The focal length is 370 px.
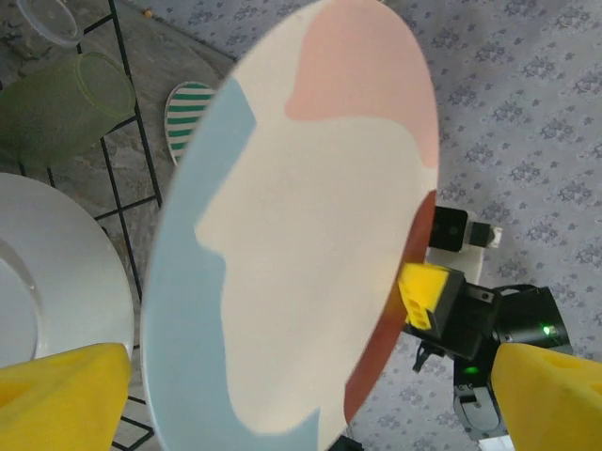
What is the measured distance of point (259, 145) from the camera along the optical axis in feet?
0.422

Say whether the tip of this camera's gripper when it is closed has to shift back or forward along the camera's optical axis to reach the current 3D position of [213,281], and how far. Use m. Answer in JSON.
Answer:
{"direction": "forward", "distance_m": 0.034}

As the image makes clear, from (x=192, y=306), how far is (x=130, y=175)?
1.401ft

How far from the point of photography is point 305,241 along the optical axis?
0.560 ft

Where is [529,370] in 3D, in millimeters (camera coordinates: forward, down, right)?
(79, 31, 48)

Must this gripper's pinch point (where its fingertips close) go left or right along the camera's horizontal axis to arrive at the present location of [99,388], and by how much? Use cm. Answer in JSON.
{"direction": "left", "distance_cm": 4.7}

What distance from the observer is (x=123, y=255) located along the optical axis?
45.0 cm

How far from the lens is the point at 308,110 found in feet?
0.483

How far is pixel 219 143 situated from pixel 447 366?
794 millimetres

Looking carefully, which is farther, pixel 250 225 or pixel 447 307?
pixel 447 307

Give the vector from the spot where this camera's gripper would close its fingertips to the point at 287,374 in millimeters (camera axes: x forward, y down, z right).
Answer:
(92, 39, -10)

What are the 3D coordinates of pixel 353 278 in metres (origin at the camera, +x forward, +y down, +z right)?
(0.224, 0.032, 0.029)

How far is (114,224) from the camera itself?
44.9cm

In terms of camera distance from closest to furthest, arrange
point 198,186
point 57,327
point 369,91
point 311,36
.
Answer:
point 198,186, point 311,36, point 369,91, point 57,327

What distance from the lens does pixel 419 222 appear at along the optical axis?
0.284m

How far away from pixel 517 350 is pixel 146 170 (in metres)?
0.520

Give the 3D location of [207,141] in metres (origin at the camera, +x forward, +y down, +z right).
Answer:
(0.110, -0.025, -0.029)

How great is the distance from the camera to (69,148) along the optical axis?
0.346 meters

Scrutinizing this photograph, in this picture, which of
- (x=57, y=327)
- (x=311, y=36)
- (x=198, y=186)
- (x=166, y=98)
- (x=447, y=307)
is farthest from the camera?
(x=166, y=98)

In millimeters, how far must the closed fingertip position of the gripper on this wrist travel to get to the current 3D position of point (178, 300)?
49

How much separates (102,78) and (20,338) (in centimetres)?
22.1

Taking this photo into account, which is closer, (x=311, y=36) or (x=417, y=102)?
(x=311, y=36)

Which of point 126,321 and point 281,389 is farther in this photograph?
point 126,321

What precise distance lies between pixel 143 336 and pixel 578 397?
106 millimetres

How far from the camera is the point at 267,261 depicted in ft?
0.494

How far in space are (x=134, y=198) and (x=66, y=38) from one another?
0.202 meters

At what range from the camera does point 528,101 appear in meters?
0.661
